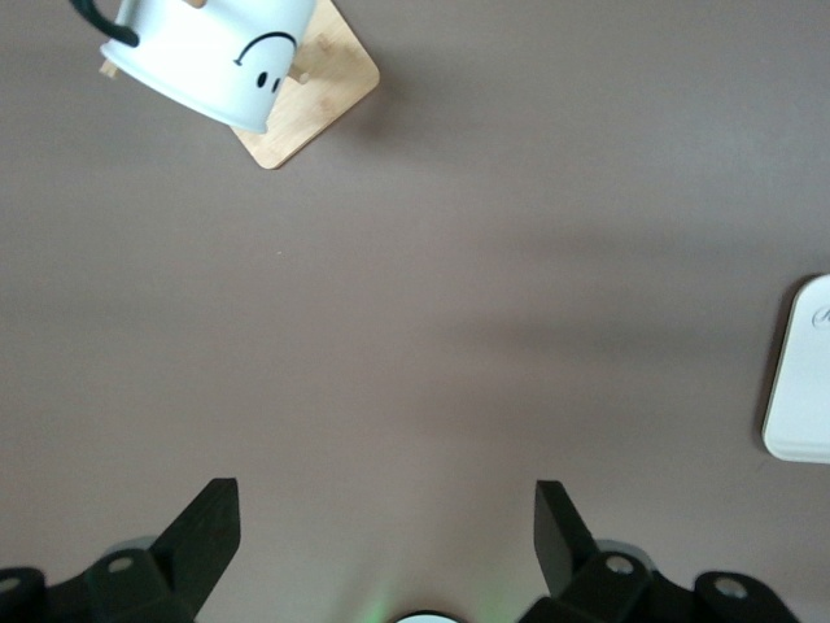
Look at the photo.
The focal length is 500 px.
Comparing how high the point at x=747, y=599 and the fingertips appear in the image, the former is lower.
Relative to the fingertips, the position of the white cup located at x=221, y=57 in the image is higher.
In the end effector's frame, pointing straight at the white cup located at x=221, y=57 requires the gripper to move up.
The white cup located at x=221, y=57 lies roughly 239 mm from the fingertips.
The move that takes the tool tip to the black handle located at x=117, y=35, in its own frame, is 140 mm left, 194 mm up and 100 mm forward.
